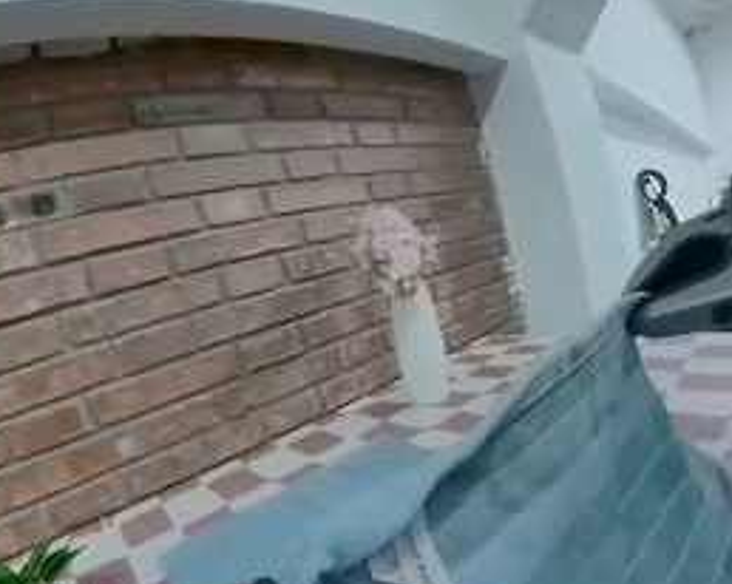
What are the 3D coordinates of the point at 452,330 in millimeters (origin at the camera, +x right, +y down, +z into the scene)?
(202, 86, 997)

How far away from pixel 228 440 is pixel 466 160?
2.975 ft

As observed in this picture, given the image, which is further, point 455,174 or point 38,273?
point 455,174

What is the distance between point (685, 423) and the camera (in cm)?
42.9

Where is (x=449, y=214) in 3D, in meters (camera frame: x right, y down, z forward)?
(0.201, -0.188, 1.043)

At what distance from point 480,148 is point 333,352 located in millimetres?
751

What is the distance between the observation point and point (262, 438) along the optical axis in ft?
2.131

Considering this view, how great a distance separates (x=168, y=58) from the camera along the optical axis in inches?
24.72

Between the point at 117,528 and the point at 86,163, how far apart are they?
51.4 cm

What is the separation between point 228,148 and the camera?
68.1cm

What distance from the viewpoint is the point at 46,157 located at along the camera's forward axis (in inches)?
19.31

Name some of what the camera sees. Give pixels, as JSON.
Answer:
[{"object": "towel", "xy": [594, 494]}]

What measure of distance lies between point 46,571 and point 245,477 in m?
0.305

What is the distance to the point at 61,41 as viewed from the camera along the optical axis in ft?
1.682

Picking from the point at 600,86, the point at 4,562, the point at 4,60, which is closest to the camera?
the point at 4,562

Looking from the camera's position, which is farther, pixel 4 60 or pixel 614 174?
pixel 614 174

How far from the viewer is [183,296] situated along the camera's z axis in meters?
0.597

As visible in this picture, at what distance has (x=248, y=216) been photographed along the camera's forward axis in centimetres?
68.8
